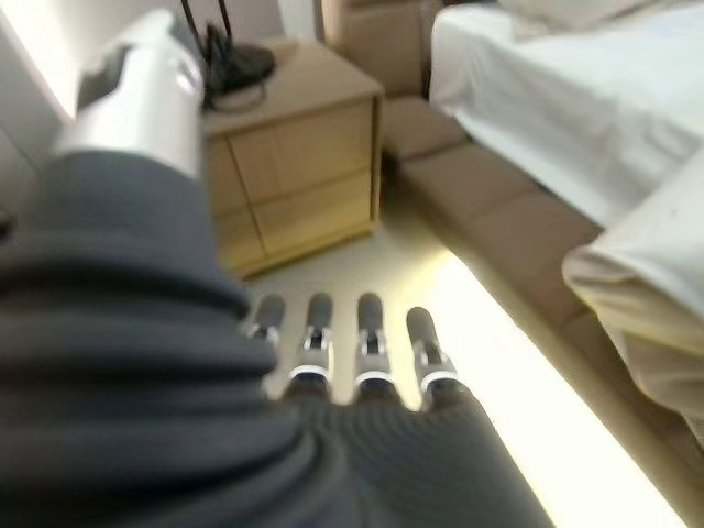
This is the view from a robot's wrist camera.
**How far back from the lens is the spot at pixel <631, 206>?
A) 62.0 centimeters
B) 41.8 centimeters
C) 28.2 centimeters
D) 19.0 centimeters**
B

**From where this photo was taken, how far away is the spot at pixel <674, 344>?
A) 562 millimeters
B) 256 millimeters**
B

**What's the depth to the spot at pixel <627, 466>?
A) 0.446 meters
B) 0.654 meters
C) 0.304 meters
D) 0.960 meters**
A

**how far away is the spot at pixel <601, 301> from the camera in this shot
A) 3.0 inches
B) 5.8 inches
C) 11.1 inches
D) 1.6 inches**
C

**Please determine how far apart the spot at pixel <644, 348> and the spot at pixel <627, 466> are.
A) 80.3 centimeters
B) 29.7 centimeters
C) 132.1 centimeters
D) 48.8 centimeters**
B

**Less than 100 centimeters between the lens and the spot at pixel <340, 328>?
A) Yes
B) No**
A

